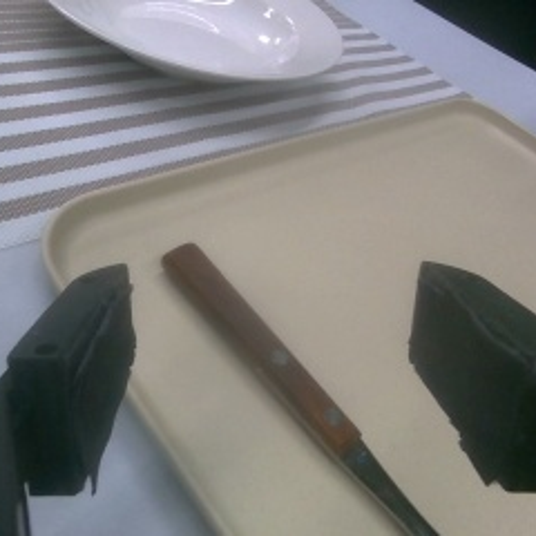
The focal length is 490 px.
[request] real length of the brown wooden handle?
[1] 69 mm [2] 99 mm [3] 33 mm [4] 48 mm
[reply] [2]
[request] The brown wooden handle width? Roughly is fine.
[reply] 14 mm.
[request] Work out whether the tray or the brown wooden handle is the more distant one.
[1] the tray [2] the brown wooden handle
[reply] [1]
